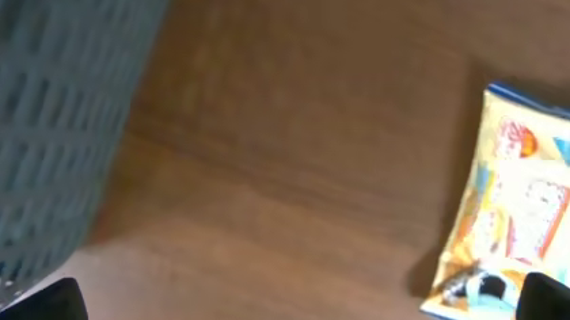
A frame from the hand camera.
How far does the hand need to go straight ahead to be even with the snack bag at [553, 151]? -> 275 mm in the pointing direction.
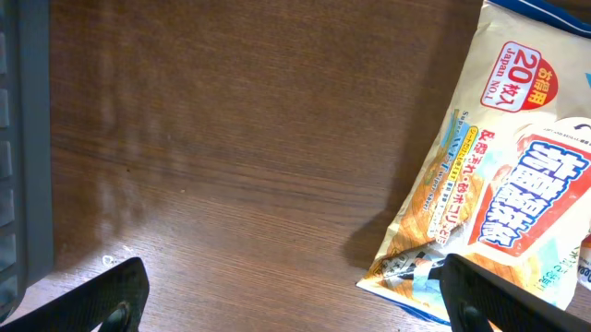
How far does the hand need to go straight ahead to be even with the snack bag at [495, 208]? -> 91 mm in the pointing direction.
